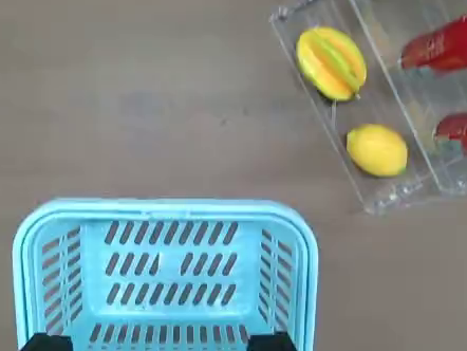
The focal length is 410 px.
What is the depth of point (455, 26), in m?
0.396
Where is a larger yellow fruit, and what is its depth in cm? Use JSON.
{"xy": [332, 60], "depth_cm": 51.3}
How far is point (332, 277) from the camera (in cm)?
62.4
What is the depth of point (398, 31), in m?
0.562
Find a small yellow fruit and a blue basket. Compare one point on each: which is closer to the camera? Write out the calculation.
Small yellow fruit: at (376, 150), depth ≈ 54.0 cm
Blue basket: at (165, 208), depth ≈ 42.7 cm
Depths: 42.7 < 54.0
Closer to the camera: blue basket
